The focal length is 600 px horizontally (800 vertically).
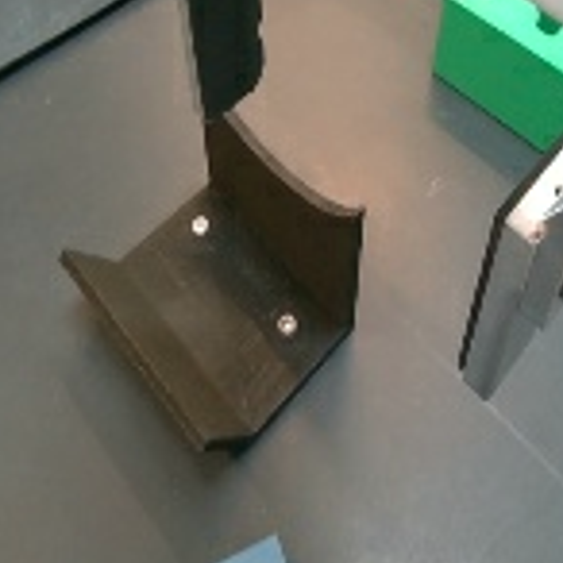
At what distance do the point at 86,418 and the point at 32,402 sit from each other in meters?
0.031

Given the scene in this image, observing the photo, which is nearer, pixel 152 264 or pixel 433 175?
pixel 152 264

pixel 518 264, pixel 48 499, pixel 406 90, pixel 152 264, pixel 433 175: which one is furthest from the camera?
pixel 406 90

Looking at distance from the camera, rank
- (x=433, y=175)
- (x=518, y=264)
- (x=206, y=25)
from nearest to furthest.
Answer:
(x=518, y=264)
(x=206, y=25)
(x=433, y=175)

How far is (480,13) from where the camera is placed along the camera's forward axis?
1.298ft

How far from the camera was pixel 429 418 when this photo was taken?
0.313 m

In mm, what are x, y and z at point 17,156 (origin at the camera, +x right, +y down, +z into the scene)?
(-175, -62, 413)

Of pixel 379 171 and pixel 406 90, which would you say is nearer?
pixel 379 171

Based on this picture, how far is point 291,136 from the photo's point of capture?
41.6 centimetres

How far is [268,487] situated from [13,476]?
0.128 meters

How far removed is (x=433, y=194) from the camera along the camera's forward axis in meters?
0.388

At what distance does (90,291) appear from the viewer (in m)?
0.312

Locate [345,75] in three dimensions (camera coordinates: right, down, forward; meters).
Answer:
(0.047, -0.114, 0.446)

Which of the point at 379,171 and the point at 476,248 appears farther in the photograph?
the point at 379,171

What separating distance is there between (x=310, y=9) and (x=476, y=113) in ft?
0.487

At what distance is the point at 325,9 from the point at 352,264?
0.783ft

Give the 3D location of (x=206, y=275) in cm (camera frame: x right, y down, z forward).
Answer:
(-4.3, -0.2, 35.3)

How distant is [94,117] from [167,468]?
213 mm

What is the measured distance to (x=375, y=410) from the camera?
316mm

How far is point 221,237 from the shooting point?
0.366m

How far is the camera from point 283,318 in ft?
1.084

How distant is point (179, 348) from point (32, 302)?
0.096 meters

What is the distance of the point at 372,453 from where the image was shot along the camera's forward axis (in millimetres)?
305
